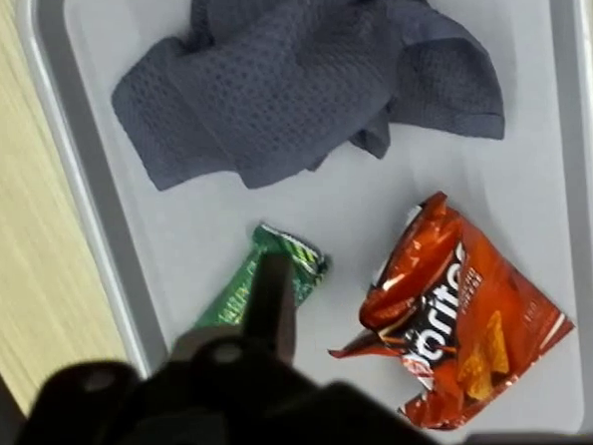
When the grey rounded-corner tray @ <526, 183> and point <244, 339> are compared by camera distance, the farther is the grey rounded-corner tray @ <526, 183>.
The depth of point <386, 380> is 48.7 cm.
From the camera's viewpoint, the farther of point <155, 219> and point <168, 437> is point <155, 219>.
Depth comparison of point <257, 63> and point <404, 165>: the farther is point <404, 165>.
